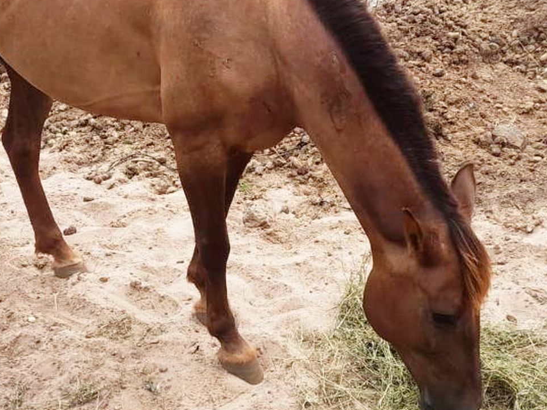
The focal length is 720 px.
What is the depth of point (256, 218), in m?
4.012
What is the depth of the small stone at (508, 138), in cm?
452.3
